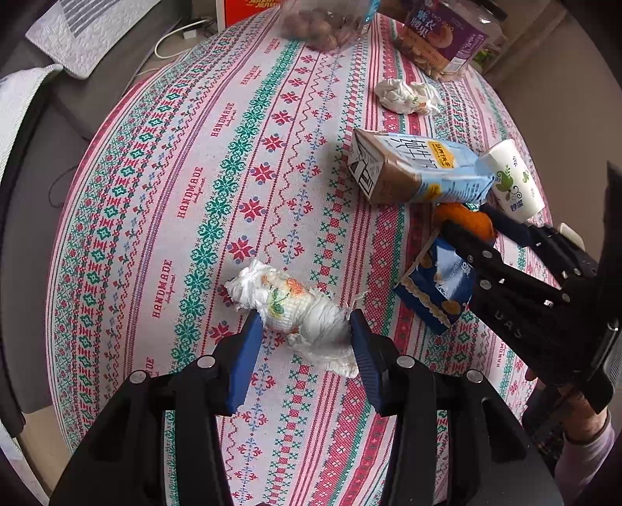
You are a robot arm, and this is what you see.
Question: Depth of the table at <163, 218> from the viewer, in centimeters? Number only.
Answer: 15.0

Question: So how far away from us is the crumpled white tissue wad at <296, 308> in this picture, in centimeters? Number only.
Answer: 11.5

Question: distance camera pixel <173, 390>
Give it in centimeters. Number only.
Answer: 6.5

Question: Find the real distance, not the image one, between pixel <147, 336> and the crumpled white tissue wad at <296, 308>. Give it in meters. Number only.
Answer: 0.113

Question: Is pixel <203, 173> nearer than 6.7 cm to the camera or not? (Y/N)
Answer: N

